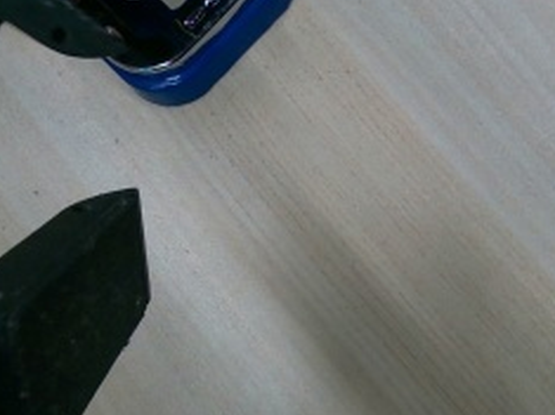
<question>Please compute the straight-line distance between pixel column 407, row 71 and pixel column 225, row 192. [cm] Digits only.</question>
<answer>6.0</answer>
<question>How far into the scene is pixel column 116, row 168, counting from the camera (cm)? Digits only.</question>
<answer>14.9</answer>
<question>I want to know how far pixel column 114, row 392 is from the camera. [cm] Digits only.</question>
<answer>14.7</answer>
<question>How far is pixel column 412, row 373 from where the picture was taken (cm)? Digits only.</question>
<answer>13.3</answer>
